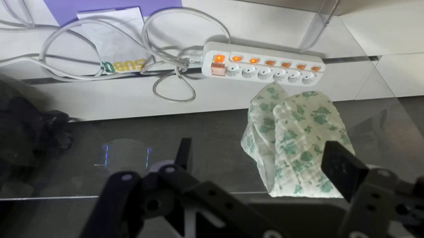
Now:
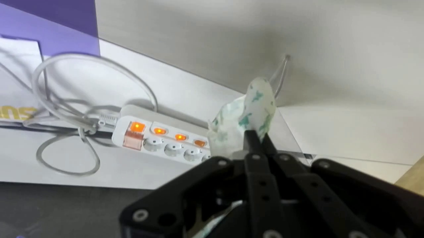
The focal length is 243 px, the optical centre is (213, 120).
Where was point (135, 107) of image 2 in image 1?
[214, 43]
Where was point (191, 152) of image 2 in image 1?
[263, 72]
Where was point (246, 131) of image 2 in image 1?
moved
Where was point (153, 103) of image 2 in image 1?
[227, 37]
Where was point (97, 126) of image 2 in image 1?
[187, 65]
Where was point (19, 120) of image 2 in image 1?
[136, 70]
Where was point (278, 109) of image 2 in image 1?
[339, 18]
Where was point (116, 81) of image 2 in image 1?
[197, 24]
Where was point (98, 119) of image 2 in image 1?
[188, 58]
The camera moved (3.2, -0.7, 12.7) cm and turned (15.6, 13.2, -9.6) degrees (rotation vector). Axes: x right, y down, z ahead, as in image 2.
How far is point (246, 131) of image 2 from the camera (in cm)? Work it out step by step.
In image 1: it moved, so can't triangulate
Depth by eye ≈ 16.2 cm
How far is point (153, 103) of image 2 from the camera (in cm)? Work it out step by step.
In image 1: (227, 37)
Lens distortion: small
Without the rotation = (227, 37) rotated by (-15.6, -13.2, 9.6) degrees = (179, 104)
Parallax in x = 179 - 153 = 26 px
Pixels from centre = 179 - 213 = -34 px
Depth = (focal length * move right - pixels from centre * move ahead) / parallax = (243 * 3.2 - (-34) * 12.7) / 26 = (777.6 - (-431.8)) / 26 = 1209.4 / 26 = 46.5 cm
